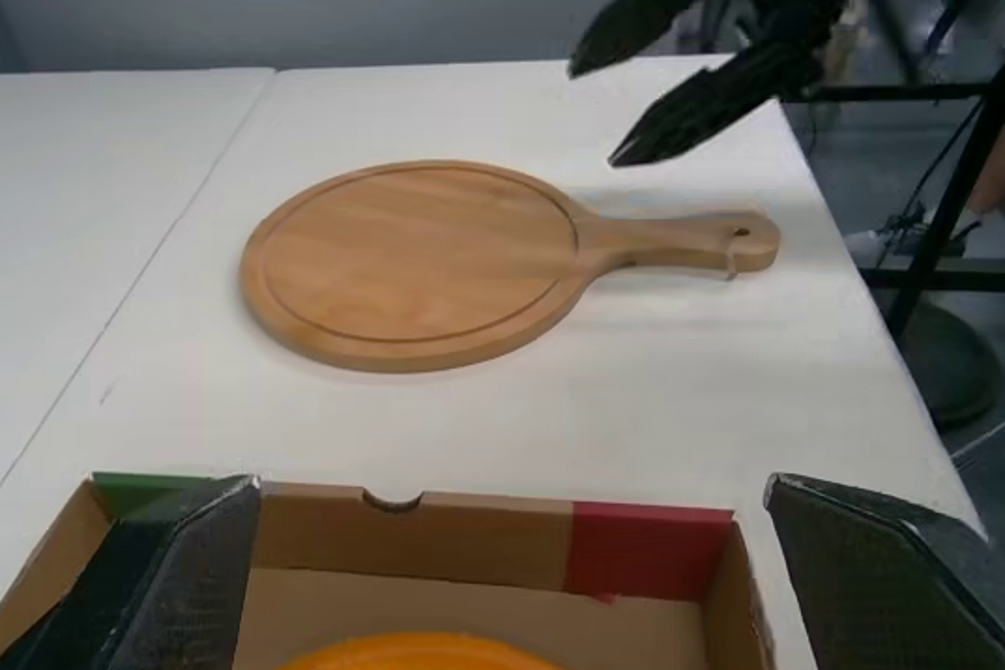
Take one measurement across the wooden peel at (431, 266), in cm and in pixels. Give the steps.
True size: about 28.9 cm
Edge pixels: (242, 266), (768, 266)
Apparent size = 768 - 242 = 526 px
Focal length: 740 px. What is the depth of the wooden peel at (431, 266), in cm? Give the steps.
Distance = focal length * true size / apparent size = 740 * 28.9 / 526 = 40.7 cm
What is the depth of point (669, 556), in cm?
24.9
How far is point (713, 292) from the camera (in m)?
0.388
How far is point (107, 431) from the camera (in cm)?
35.0
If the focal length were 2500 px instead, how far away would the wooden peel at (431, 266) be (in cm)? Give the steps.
Distance = focal length * true size / apparent size = 2500 * 28.9 / 526 = 137.4 cm
